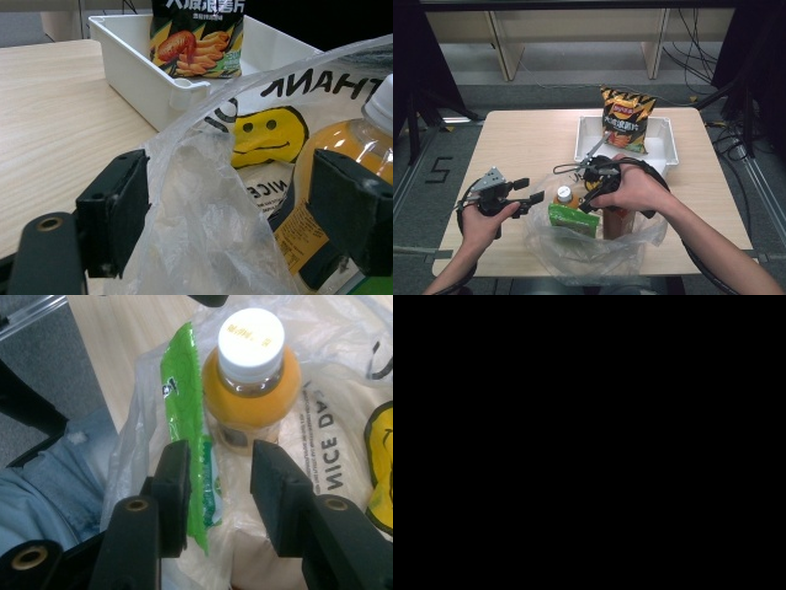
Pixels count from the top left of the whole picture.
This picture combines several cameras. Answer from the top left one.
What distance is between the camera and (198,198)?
0.19m

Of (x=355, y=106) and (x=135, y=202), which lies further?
(x=355, y=106)

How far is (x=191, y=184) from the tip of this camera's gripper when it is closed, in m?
0.09

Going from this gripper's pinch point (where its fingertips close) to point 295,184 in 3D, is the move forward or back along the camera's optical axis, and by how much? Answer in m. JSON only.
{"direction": "forward", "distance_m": 0.035}

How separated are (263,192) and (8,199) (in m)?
0.23

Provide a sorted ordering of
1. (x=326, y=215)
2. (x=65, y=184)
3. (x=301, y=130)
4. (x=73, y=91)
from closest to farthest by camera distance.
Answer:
(x=326, y=215), (x=65, y=184), (x=301, y=130), (x=73, y=91)

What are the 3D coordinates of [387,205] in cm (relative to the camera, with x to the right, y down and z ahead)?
(4.7, 1.4, 6.3)

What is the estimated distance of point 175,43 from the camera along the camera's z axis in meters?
0.36

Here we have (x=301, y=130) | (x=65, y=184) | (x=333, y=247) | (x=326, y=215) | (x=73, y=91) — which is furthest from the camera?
(x=73, y=91)

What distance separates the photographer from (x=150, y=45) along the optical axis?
38.5 centimetres

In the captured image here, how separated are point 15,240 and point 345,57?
0.30 m

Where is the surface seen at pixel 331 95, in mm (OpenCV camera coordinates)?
(138, -54, 266)

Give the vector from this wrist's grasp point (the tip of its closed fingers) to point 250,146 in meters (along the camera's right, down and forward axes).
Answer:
(0.046, -0.008, 0.182)

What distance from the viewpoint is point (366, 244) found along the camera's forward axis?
6.8 centimetres

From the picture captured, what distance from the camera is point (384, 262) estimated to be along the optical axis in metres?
0.07

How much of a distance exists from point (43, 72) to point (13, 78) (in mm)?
37

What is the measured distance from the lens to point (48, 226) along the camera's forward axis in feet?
0.21

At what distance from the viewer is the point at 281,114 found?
0.941 ft

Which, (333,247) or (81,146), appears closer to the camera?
(333,247)

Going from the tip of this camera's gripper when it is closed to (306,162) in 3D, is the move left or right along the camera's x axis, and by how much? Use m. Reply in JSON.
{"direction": "right", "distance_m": 0.039}

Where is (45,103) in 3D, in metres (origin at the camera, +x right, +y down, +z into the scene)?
(-0.176, -0.051, 0.320)

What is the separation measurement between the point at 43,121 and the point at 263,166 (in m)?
0.25

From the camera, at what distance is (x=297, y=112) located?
0.28 metres

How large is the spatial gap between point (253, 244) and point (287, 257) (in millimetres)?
22

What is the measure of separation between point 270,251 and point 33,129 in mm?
261

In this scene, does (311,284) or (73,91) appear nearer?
(311,284)

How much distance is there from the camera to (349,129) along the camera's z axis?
0.407 ft
